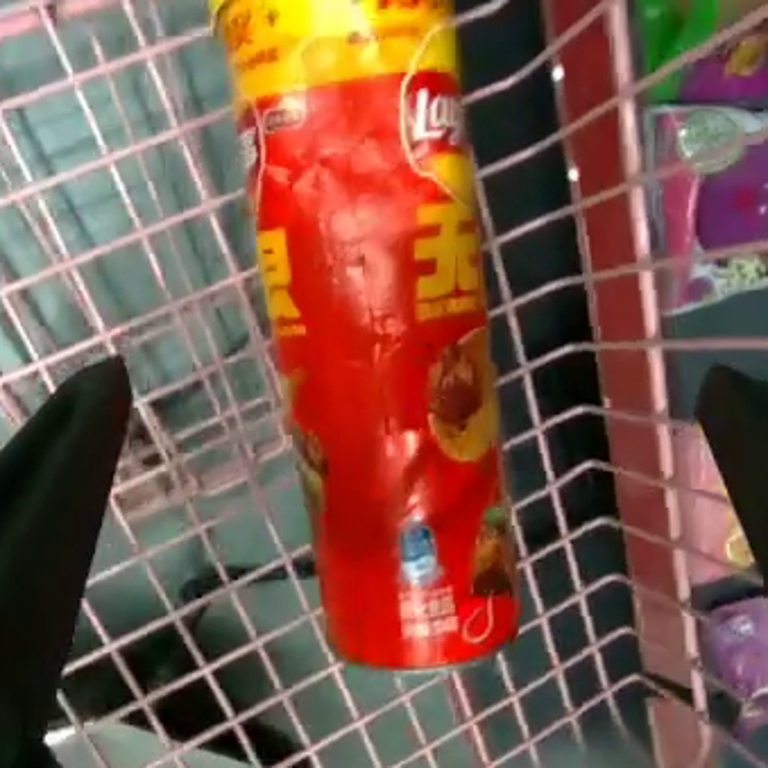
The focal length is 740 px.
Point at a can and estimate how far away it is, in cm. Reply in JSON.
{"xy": [347, 64], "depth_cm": 17.4}
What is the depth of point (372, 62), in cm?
17.4
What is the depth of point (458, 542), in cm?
20.8
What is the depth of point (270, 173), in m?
0.189
